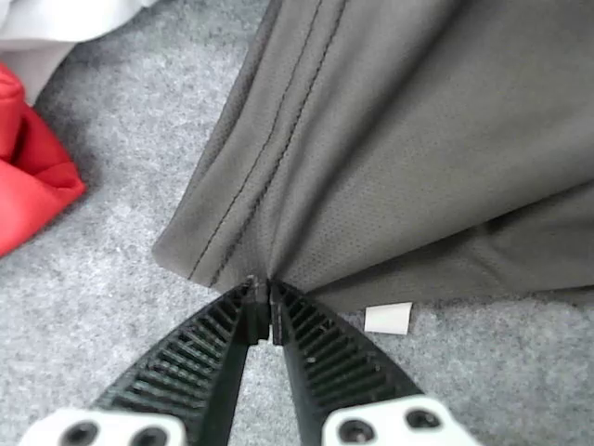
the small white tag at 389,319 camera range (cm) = 13.8
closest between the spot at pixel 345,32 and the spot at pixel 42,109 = spot at pixel 345,32
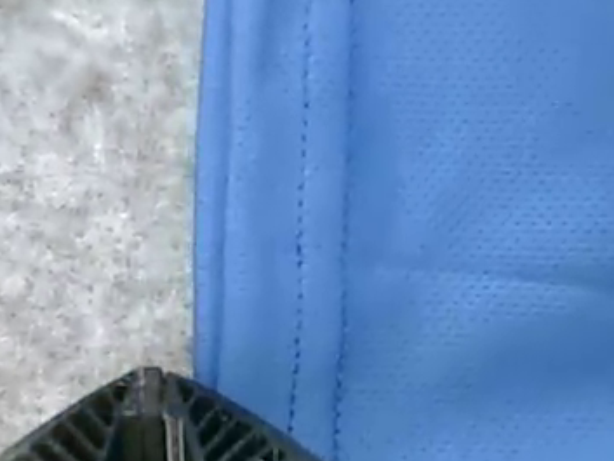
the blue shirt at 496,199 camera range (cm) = 12.9
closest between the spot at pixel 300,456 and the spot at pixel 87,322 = spot at pixel 300,456
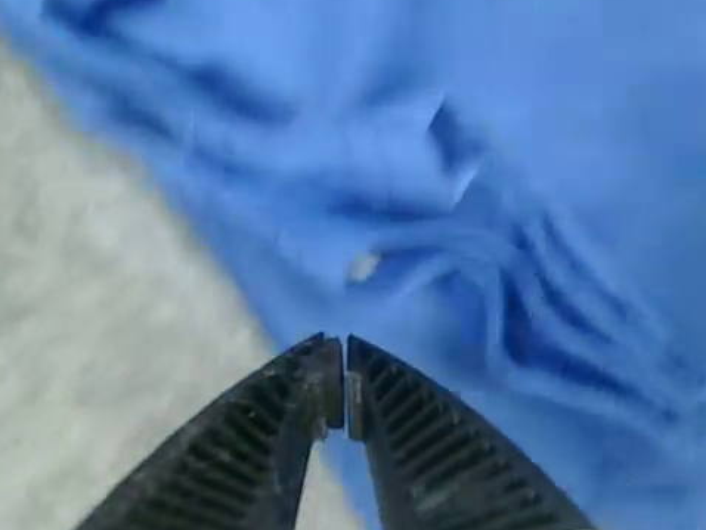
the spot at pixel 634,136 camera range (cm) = 15.1
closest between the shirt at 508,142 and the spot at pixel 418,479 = spot at pixel 418,479
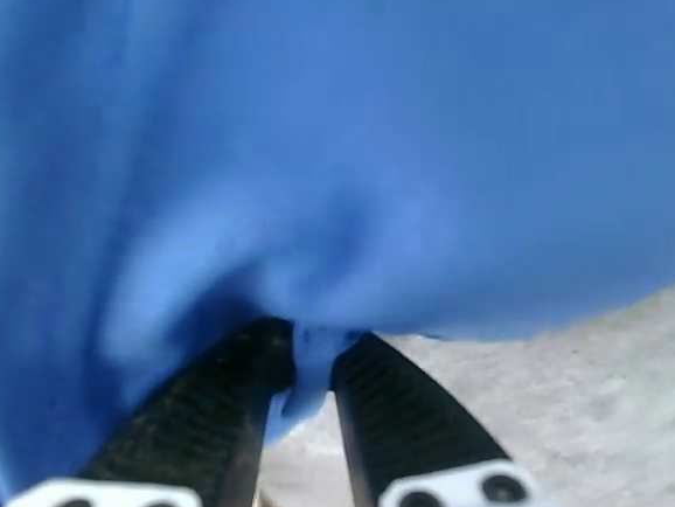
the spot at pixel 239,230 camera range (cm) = 11.1
